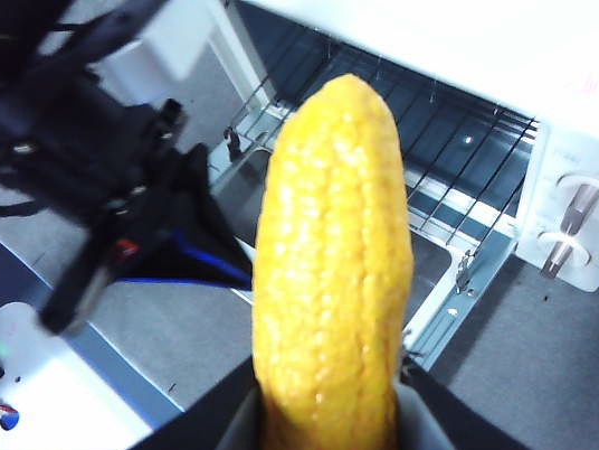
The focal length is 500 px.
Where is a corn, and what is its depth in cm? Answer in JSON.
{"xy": [332, 291], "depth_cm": 9.7}
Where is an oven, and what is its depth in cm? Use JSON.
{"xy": [590, 134], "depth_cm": 24.9}
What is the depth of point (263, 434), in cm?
10.6
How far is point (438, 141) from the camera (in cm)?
43.8
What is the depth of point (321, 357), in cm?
9.7
